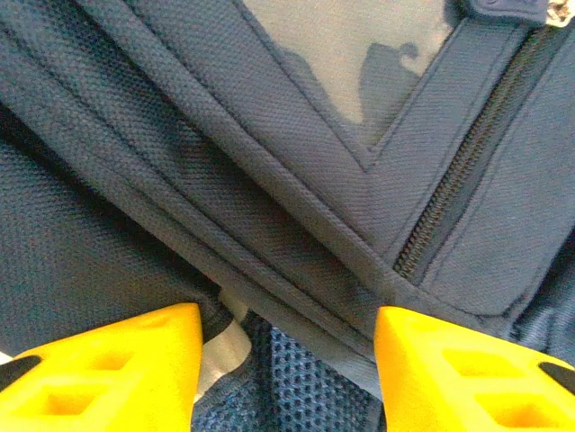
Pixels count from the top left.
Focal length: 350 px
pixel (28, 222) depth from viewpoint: 2.7 inches.
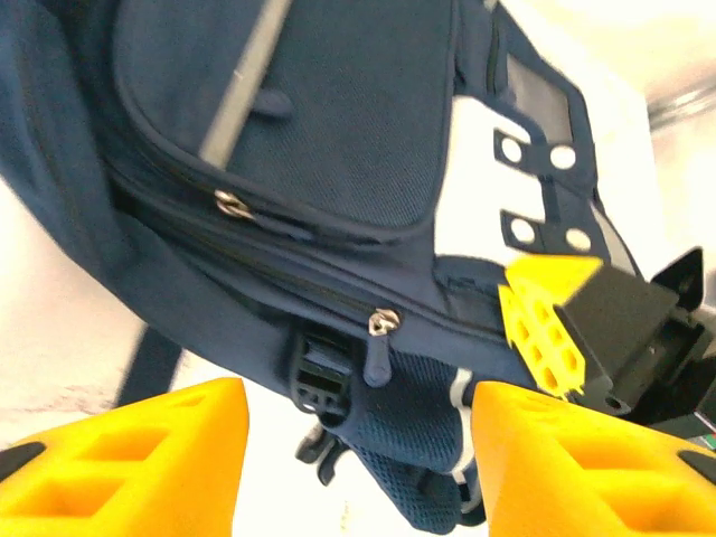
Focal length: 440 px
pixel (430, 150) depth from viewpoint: 9.0 inches.
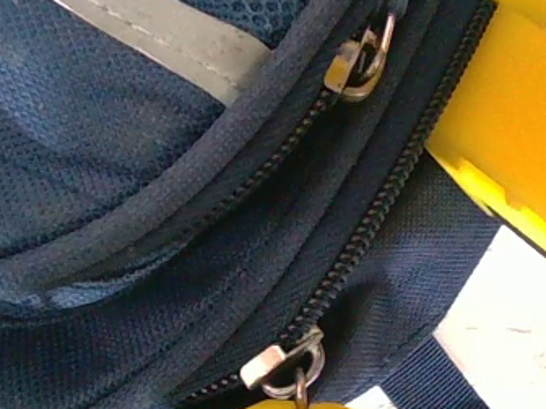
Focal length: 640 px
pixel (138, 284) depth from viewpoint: 4.0 inches.
